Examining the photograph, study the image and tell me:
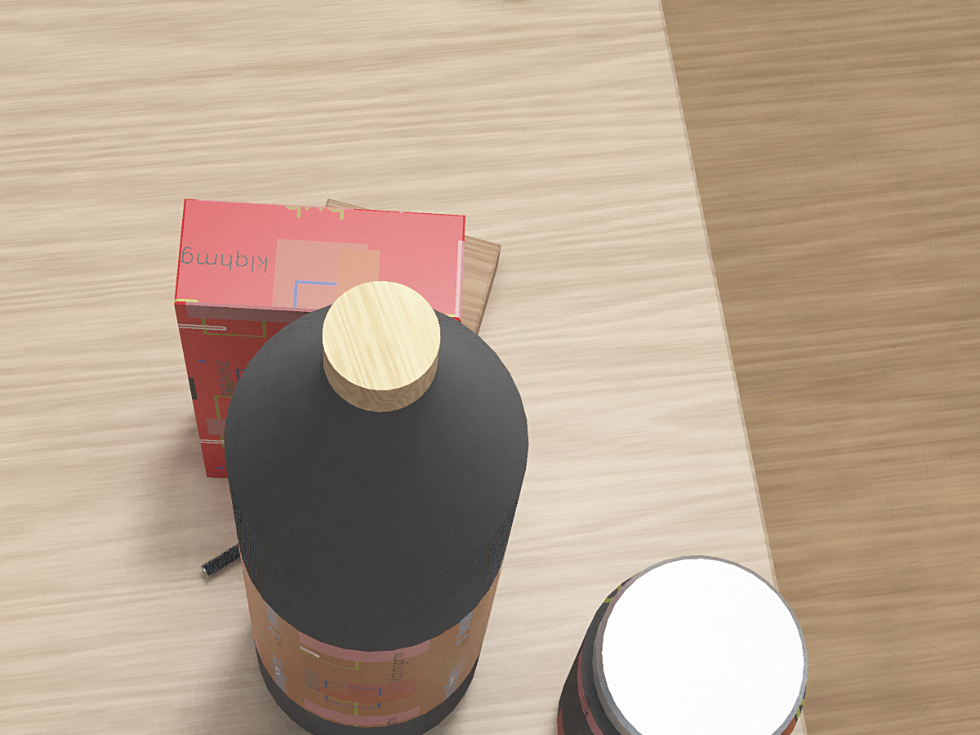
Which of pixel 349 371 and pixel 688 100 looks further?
pixel 688 100

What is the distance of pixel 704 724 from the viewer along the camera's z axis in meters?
0.706

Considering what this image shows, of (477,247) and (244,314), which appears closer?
(244,314)

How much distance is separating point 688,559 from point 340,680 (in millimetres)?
126

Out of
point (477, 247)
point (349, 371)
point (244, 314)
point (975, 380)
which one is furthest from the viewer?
point (975, 380)

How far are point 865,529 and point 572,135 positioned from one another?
72.8cm

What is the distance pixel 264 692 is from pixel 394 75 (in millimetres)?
276

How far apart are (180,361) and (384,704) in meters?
0.195

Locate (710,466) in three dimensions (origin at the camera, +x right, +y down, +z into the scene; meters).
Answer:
(0.090, 0.040, 0.862)

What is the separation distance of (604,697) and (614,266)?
0.781 feet

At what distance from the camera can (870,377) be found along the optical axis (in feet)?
5.278

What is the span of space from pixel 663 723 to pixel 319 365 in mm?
213

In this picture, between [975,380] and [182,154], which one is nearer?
[182,154]

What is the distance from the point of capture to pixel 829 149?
66.07 inches

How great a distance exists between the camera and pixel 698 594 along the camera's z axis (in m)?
0.723

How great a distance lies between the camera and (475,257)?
864 millimetres

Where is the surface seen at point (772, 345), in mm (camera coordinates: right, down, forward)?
(216, -16, 1613)

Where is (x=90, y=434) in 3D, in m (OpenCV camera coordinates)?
(-0.161, 0.027, 0.850)

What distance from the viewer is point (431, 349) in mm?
538

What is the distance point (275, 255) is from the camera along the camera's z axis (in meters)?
0.690

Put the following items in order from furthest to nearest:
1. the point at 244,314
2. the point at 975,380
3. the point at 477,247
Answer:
the point at 975,380 > the point at 477,247 > the point at 244,314

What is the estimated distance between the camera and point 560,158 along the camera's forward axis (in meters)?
0.909

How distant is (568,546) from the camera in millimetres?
846
